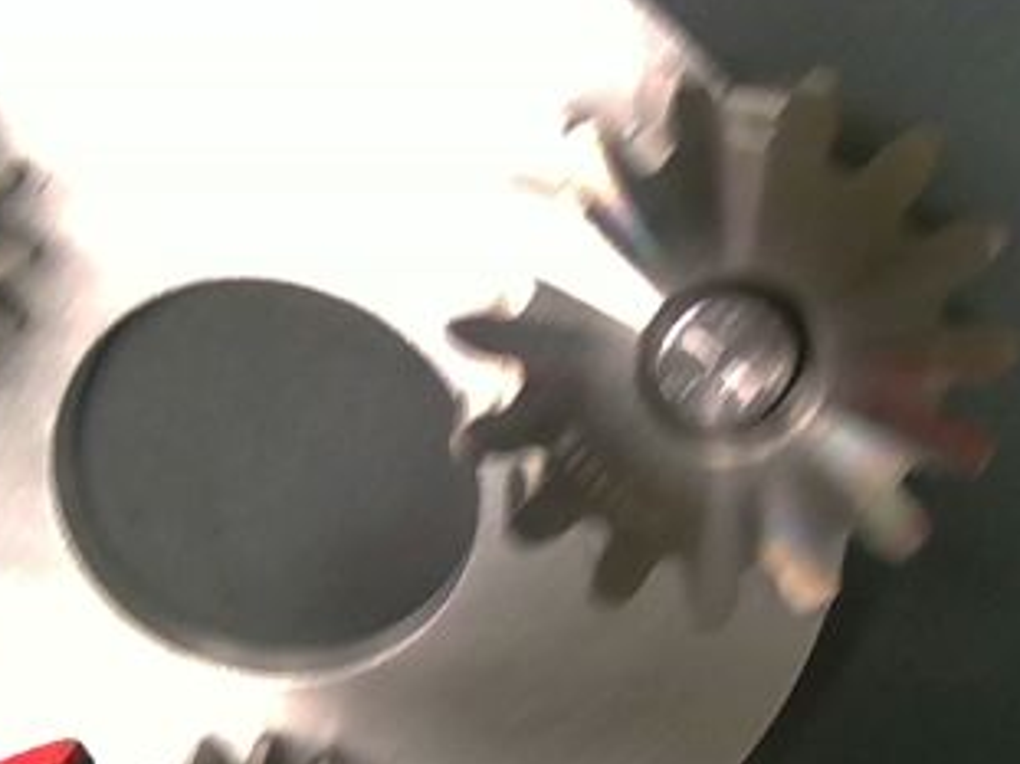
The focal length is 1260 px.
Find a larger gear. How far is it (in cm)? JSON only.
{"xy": [742, 431], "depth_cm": 11.3}
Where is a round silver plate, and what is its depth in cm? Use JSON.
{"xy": [313, 70], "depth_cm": 13.1}
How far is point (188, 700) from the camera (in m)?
0.158
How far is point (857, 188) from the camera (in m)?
0.104
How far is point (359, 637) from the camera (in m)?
0.161
